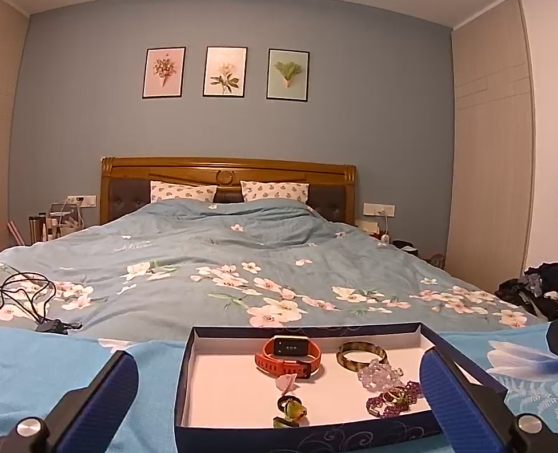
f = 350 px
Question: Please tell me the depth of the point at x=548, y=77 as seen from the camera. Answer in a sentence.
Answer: Relative to the camera, the point at x=548, y=77 sits at a depth of 4.8 ft.

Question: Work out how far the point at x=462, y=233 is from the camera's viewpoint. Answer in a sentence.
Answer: The point at x=462, y=233 lies at roughly 8.0 ft from the camera.

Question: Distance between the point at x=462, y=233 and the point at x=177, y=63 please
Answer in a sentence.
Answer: The point at x=462, y=233 and the point at x=177, y=63 sit about 8.1 ft from each other.

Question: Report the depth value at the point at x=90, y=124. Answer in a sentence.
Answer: The estimated depth of the point at x=90, y=124 from the camera is 7.5 ft.

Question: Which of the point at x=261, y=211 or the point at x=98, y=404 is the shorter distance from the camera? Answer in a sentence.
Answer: Measured from the camera, the closer of the point at x=261, y=211 and the point at x=98, y=404 is the point at x=98, y=404.

